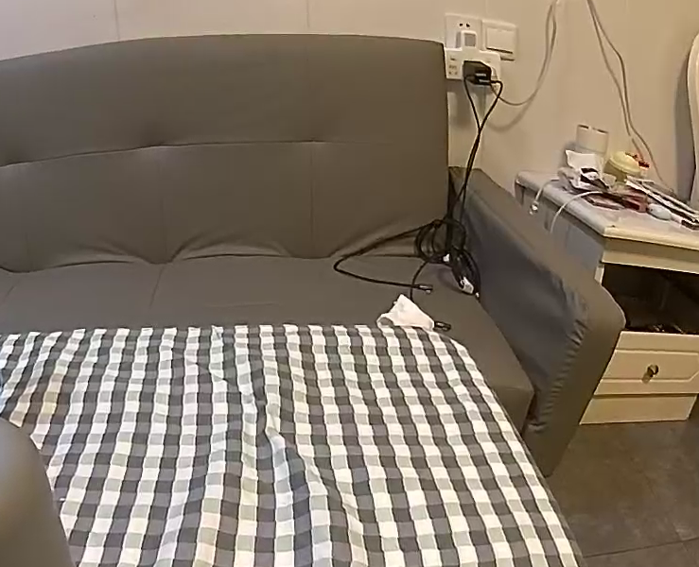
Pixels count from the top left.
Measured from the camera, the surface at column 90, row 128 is 105.0 centimetres away.
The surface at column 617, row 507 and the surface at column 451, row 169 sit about 75.3 centimetres from each other.
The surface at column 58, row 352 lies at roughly 39.2 centimetres from the camera.
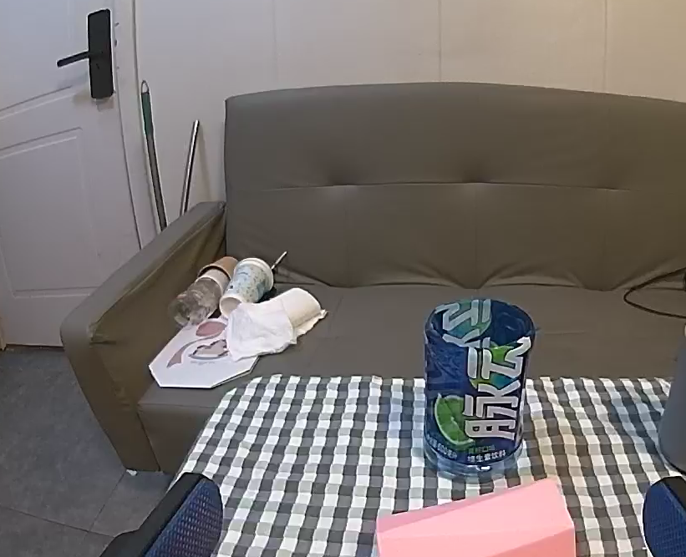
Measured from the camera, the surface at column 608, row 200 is 102.4 centimetres away.
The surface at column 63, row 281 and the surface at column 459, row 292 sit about 128.1 centimetres from each other.
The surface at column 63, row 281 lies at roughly 155.3 centimetres from the camera.
